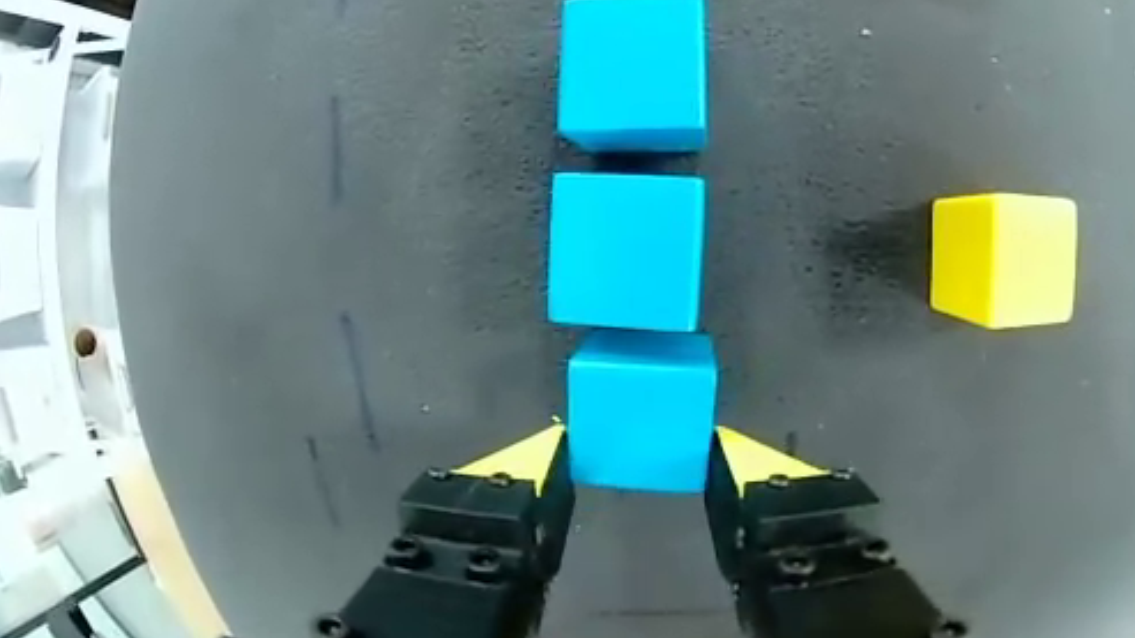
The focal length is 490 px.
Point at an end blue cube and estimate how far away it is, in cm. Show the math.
Location: (638, 406)
Edges: (567, 411), (714, 411)
Apparent size = 714 − 567 = 147 px
Actual size ≈ 3.0 cm
Depth = focal length × actual size ÷ apparent size = 490 × 3.0 ÷ 147 = 10.0 cm
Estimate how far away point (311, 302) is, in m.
0.134
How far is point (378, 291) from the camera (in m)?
0.131
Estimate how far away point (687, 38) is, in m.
0.089
